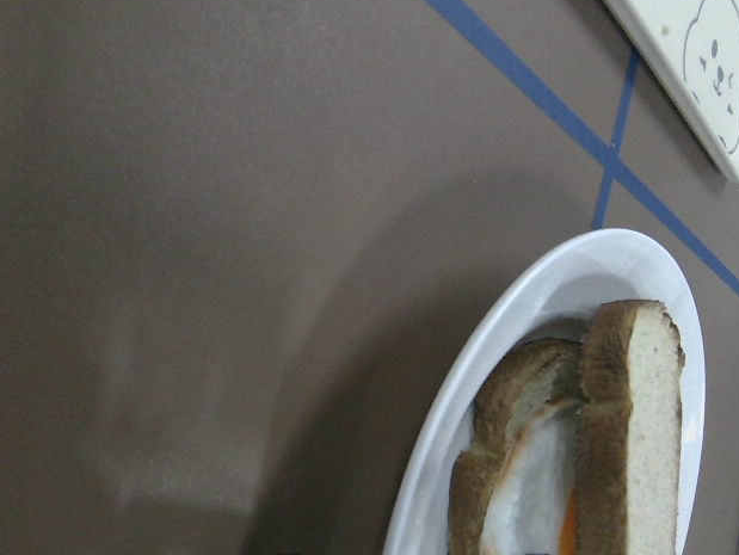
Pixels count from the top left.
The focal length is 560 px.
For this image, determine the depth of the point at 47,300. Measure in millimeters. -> 109 millimeters
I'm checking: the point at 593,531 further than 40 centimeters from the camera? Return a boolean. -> false
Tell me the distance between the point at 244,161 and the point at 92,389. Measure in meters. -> 0.061 meters
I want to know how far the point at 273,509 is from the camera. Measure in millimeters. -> 149 millimeters
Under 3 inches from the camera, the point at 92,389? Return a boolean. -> false
